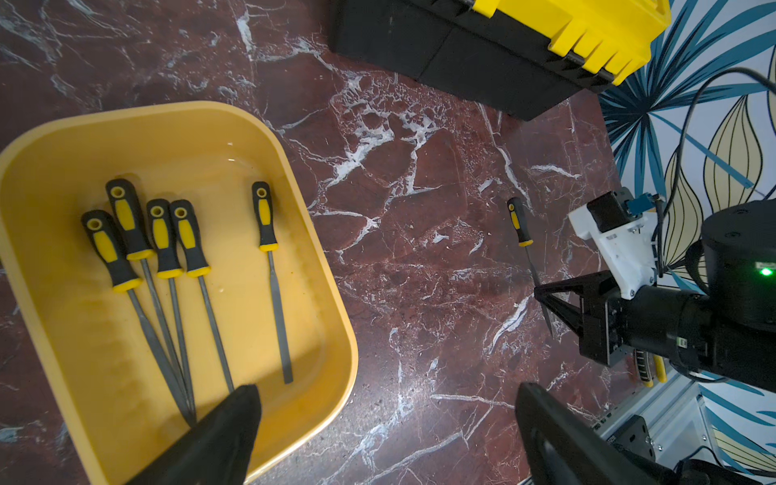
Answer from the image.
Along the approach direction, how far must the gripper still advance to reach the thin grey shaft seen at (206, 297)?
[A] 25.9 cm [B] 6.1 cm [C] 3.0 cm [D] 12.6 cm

[D] 12.6 cm

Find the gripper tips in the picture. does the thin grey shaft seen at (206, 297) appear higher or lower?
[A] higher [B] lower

[A] higher

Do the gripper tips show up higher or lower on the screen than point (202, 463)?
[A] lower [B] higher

[B] higher

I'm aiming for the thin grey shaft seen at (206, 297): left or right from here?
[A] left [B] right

[A] left

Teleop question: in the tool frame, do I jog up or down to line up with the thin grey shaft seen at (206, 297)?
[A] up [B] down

[B] down

